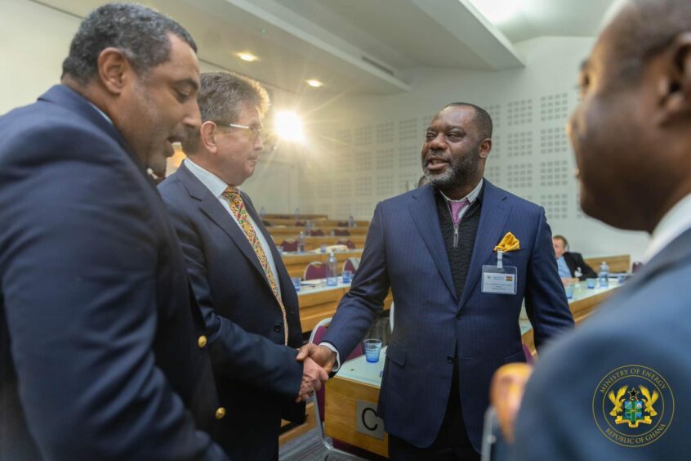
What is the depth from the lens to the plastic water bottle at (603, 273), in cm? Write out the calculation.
Edges: (603, 261), (603, 288)
Real size across the line of sight ≈ 33.7 cm
Apparent size = 288 - 261 = 27 px
Focal length ≈ 420 px
Depth = focal length · real size / apparent size = 420 · 33.7 / 27 = 524.2 cm
